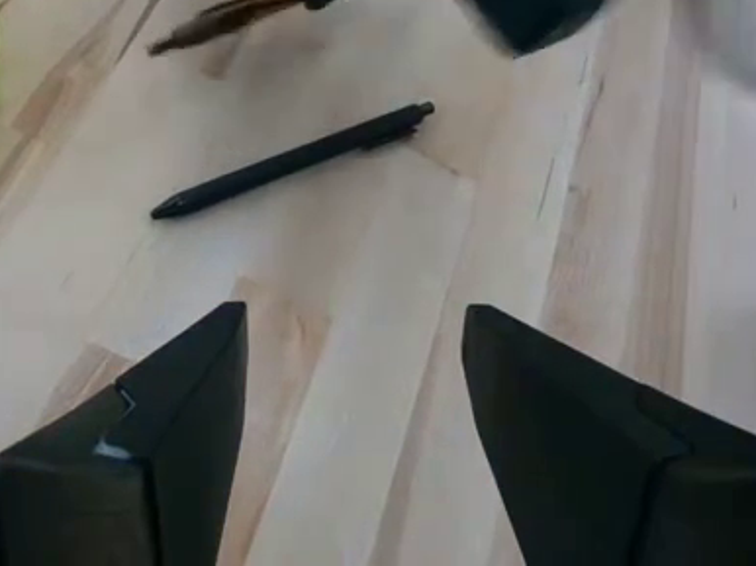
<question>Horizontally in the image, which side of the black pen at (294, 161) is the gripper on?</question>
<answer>right</answer>
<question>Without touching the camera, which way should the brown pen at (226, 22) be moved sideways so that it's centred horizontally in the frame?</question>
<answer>right</answer>
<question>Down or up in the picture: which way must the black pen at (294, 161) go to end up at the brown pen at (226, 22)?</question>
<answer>up</answer>
